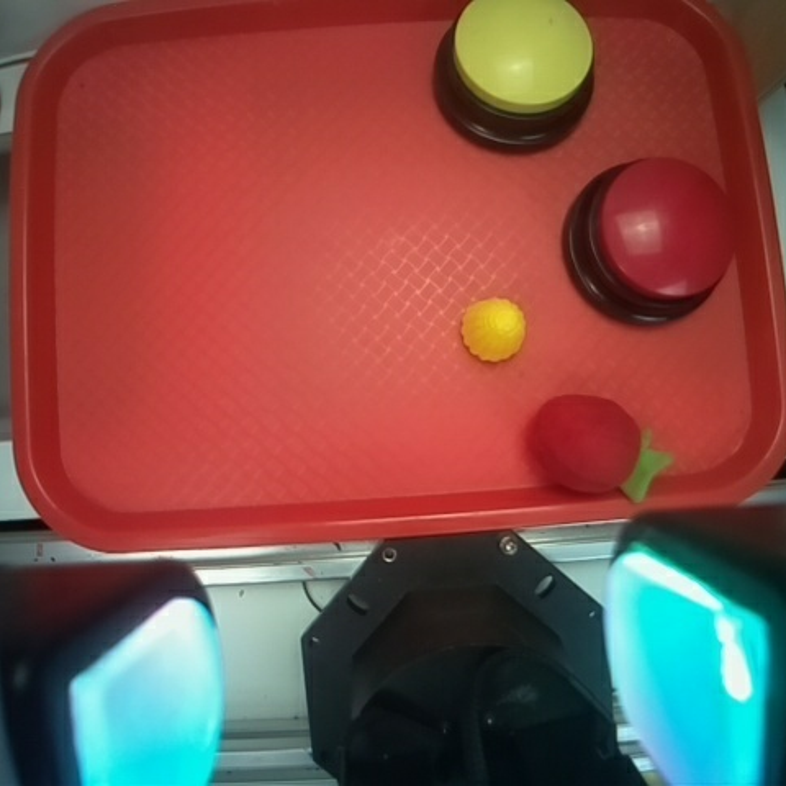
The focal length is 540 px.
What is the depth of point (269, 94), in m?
0.294
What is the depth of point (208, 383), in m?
0.283
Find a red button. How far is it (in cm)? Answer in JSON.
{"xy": [667, 233], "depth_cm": 25.2}
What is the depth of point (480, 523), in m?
0.269
